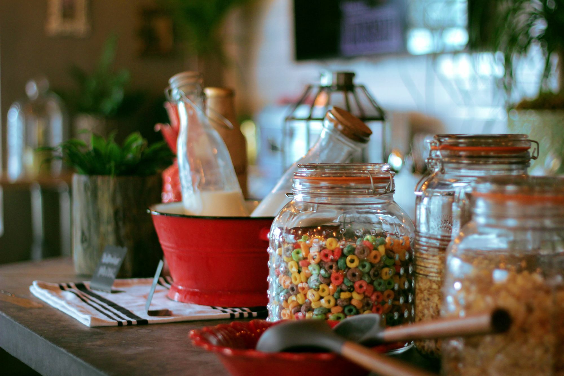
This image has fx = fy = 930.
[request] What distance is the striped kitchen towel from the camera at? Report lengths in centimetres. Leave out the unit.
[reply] 127.8
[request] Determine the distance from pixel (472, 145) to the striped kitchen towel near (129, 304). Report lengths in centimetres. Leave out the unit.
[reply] 54.9
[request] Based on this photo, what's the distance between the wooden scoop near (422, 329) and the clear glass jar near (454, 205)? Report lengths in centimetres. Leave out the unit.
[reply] 19.0
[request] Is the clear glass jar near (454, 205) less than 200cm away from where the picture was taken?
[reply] Yes.
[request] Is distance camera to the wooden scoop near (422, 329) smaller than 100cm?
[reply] Yes.
